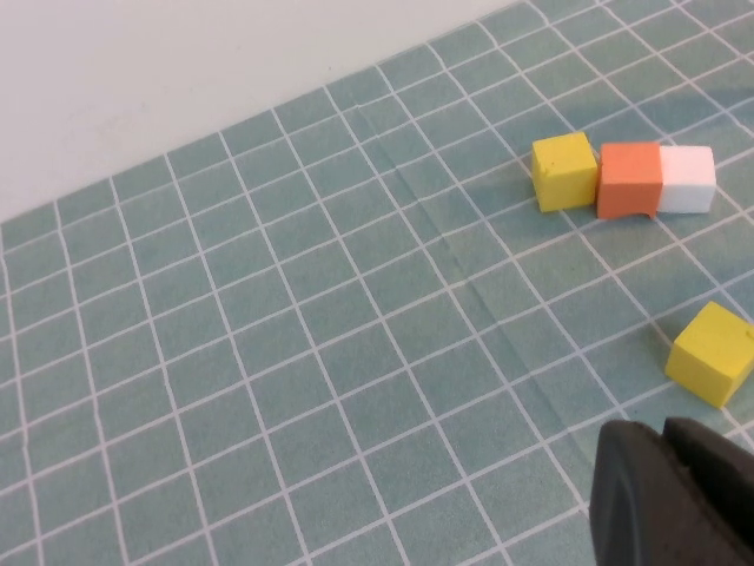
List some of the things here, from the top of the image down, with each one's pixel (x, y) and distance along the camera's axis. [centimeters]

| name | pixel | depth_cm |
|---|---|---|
| yellow cube | [564, 168] | 48.4 |
| orange cube | [630, 179] | 47.1 |
| white cube | [689, 181] | 47.1 |
| yellow cube | [713, 356] | 38.7 |

